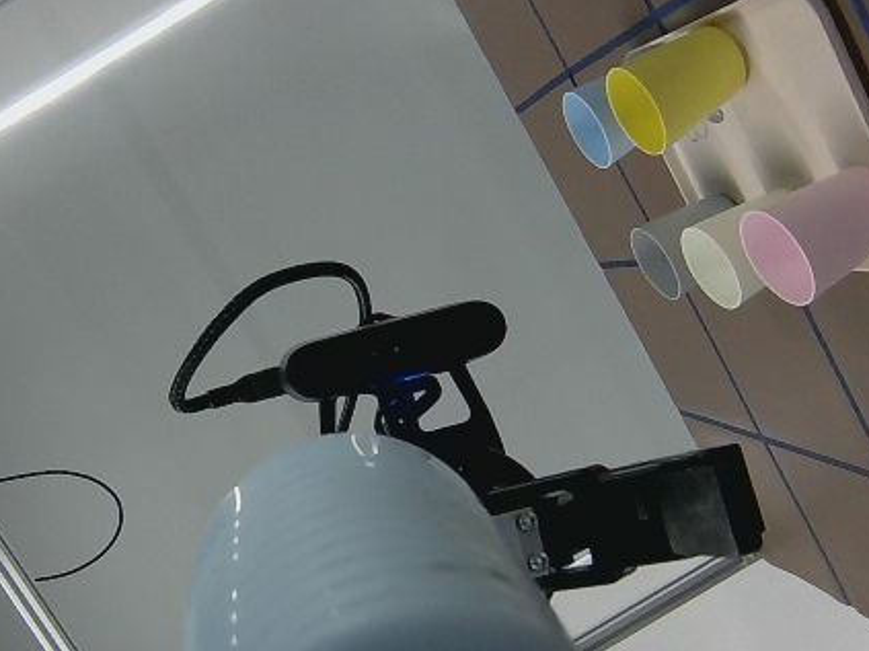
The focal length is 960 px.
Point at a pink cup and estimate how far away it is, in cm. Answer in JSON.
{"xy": [804, 243], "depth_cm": 63.2}
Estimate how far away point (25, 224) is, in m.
2.323
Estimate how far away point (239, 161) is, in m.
2.346
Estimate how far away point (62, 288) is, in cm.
234.7
